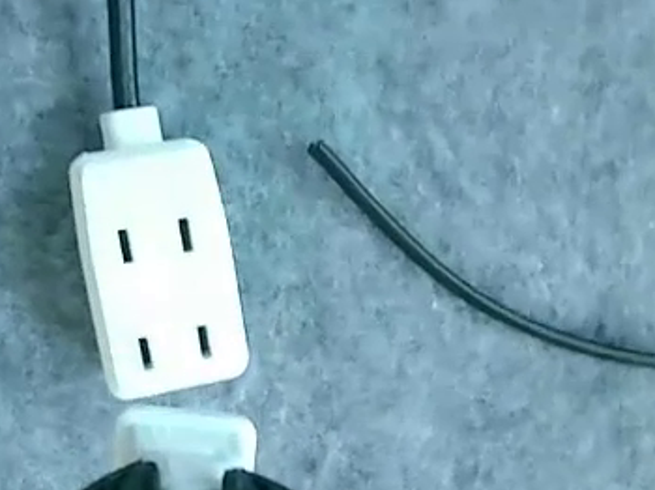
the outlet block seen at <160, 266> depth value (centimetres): 16.4
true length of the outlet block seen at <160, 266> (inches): 2.2
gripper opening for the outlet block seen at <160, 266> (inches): 1.2
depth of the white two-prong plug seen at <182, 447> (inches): 5.2
